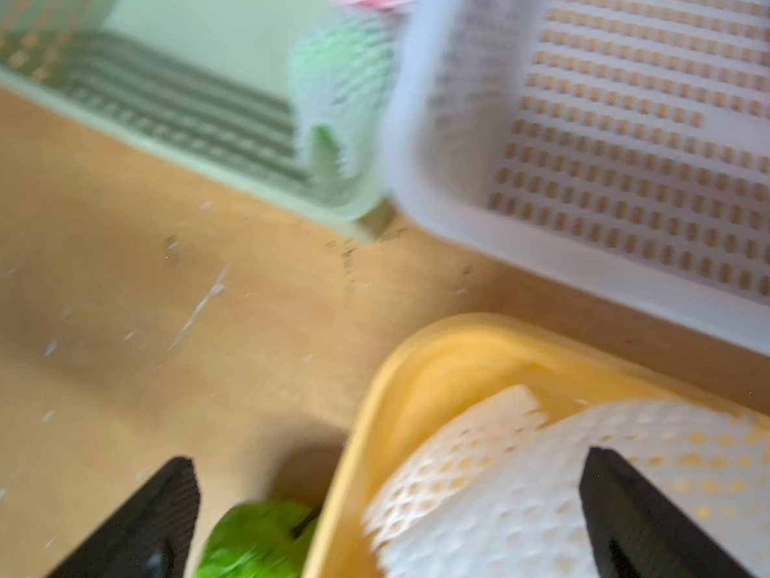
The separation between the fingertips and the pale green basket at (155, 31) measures 14 inches.
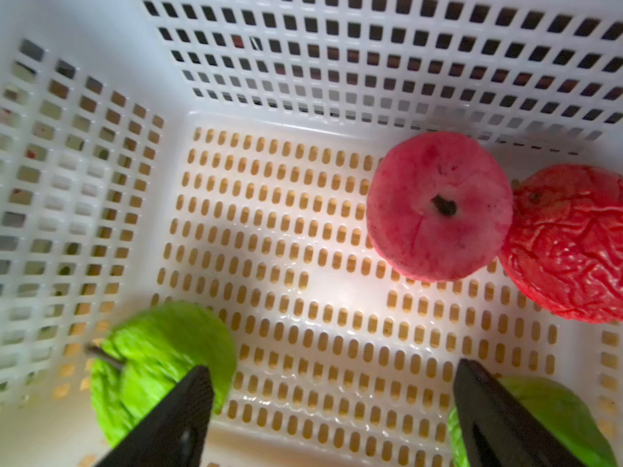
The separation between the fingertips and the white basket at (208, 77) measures 7 inches.
